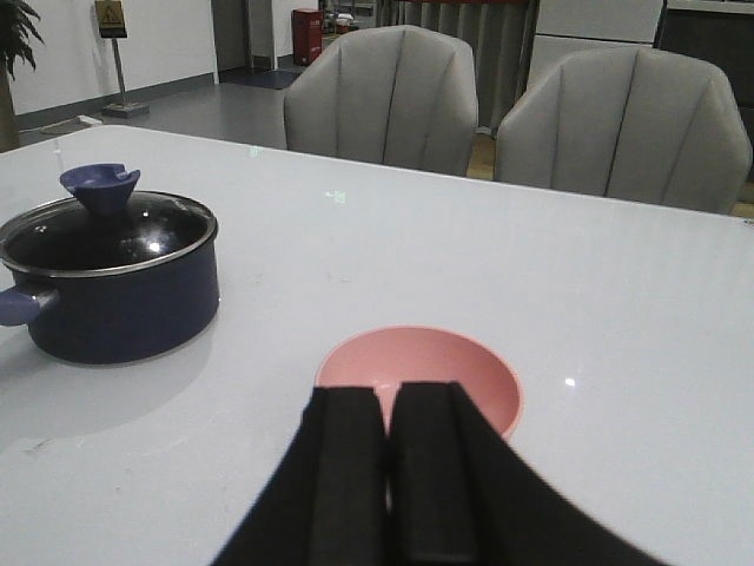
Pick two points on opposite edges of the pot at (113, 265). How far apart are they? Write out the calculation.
Real span ≈ 16.7 cm
Edge pixels: (109, 164), (109, 362)
Span in pixels = 362 - 164 = 198 px
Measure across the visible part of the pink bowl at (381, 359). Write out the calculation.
Real span ≈ 13.2 cm
Edge pixels: (319, 368), (520, 388)
Span in pixels = sqrt((520 - 319)^2 + (388 - 368)^2) = 202 px
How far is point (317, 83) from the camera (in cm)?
141.7
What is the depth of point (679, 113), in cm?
117.7
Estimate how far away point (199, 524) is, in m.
0.345
